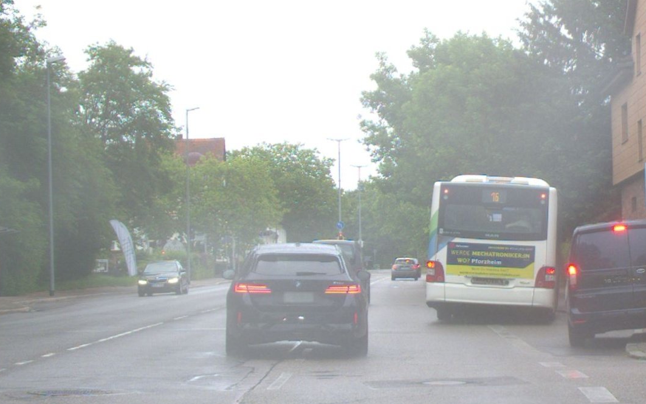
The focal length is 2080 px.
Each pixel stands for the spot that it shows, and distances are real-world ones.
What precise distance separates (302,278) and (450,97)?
44.5 meters

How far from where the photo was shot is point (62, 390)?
20.3m

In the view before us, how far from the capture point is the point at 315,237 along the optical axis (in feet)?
87.4

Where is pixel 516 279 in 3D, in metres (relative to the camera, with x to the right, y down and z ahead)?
(3.74, 1.48, 40.09)

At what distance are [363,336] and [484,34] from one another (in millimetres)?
44420

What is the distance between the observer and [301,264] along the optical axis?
26725 millimetres

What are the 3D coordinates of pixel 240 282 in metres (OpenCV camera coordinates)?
(-1.05, 1.01, 26.66)

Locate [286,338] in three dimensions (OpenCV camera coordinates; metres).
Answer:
(-0.47, 1.74, 26.71)

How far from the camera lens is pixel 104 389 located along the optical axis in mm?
20375

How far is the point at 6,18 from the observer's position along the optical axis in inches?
3138

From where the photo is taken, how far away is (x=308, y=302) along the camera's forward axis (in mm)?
26537

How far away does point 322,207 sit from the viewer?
26737 mm

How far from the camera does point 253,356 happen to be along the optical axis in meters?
26.9

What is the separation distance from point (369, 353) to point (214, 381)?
5007 millimetres

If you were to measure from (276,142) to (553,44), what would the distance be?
40.8 m

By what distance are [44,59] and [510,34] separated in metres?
19.0

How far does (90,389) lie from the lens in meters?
20.3
